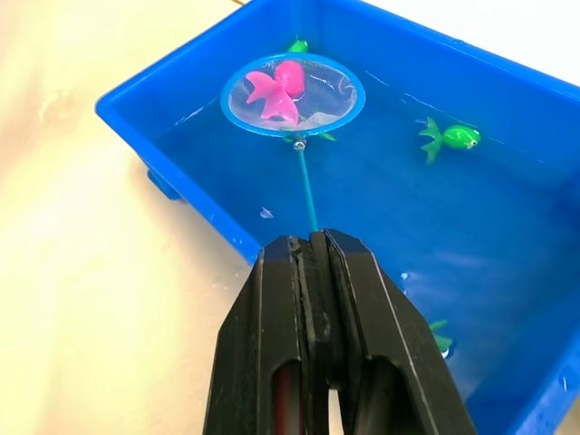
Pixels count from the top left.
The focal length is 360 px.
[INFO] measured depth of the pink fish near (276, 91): 225 mm
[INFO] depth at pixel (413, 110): 257 mm
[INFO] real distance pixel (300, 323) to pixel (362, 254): 21 mm
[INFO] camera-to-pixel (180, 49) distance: 251 mm
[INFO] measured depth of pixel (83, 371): 224 mm
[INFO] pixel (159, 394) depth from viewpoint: 210 mm
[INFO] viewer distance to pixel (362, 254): 73 mm
